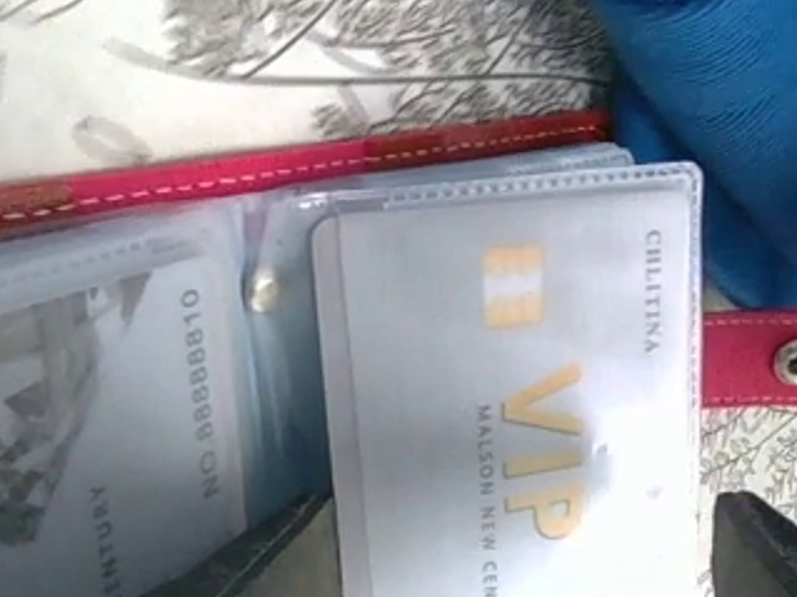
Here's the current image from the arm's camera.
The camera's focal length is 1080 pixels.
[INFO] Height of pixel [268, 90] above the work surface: 0 millimetres.
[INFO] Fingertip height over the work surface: 27 millimetres.
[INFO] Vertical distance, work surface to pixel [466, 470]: 17 millimetres.
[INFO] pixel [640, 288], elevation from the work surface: 28 millimetres.
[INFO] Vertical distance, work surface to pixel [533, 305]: 21 millimetres.
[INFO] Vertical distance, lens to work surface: 116 millimetres.
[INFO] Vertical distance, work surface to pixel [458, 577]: 16 millimetres.
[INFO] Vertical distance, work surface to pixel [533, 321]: 21 millimetres.
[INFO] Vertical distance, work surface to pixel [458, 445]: 17 millimetres.
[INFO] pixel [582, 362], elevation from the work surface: 24 millimetres.
